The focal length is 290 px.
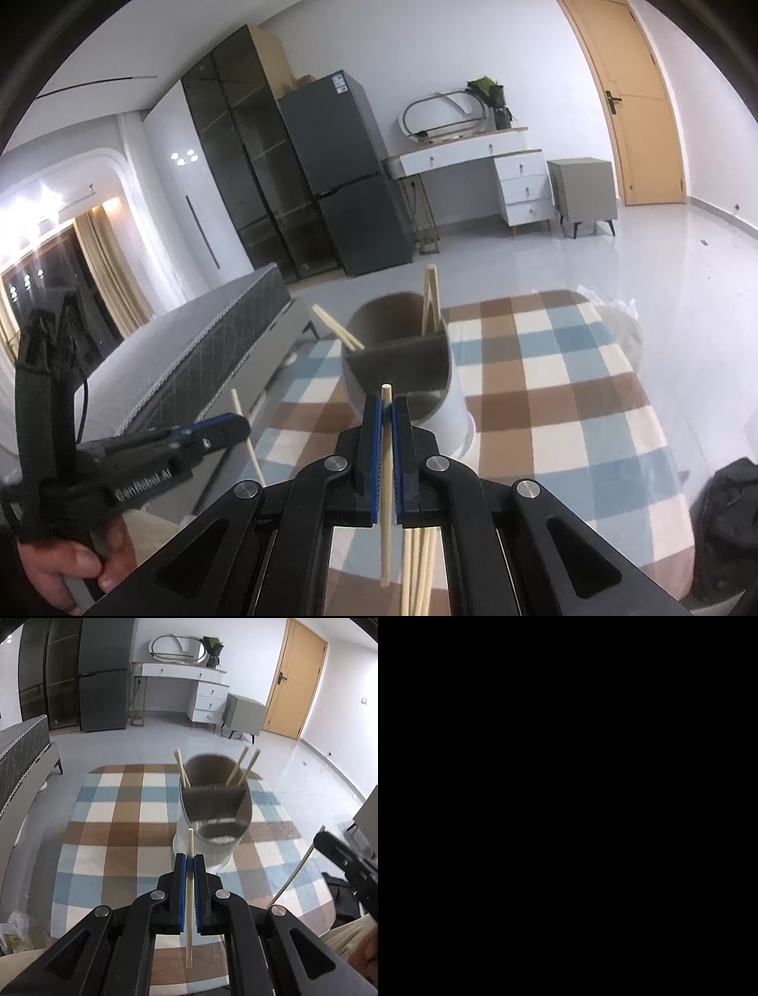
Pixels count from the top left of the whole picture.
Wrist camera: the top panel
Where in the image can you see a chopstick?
(386, 475)

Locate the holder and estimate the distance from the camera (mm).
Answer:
(444, 416), 251 mm

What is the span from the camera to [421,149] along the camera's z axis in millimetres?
1533

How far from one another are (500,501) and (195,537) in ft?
0.253

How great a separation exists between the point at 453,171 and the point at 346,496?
2.361 m

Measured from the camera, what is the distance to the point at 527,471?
0.259 metres

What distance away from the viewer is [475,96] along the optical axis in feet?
5.076

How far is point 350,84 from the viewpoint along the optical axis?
1350 mm

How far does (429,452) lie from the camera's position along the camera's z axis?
3.36 inches

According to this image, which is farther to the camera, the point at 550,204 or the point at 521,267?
the point at 550,204

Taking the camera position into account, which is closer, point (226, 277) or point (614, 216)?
point (614, 216)

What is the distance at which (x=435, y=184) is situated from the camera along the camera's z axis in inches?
81.81

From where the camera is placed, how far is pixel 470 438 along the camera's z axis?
0.302m

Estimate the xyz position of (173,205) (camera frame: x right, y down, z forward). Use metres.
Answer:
(-2.006, -1.170, 2.030)

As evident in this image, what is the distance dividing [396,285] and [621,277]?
1229mm

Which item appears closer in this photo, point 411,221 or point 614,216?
point 614,216

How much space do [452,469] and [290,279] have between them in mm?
2393

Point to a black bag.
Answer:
[729,522]

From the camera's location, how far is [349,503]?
0.066m

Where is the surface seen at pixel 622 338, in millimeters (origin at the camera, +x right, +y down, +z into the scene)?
(563, 22, 531)
